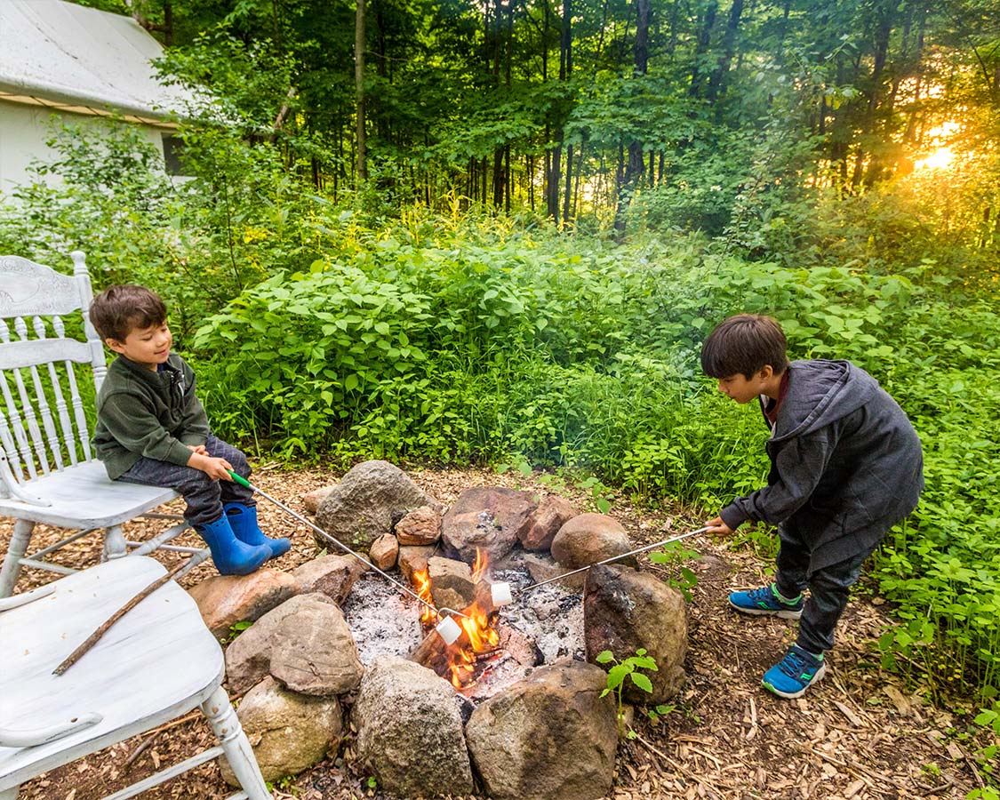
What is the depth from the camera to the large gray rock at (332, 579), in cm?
224.4
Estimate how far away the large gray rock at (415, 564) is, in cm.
243.9
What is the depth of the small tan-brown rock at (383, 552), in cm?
245.5
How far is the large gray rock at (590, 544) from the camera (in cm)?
238.5
